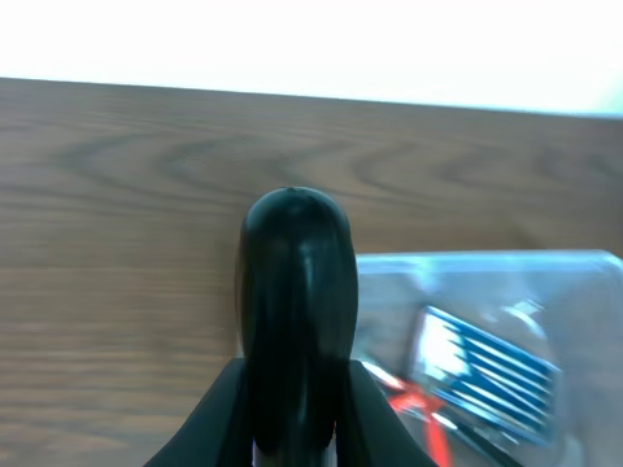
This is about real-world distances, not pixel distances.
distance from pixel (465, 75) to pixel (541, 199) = 6.7 in
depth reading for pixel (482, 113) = 21.5 in
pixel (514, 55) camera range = 18.5 in
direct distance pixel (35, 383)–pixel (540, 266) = 15.8 in
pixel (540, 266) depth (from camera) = 13.4 in
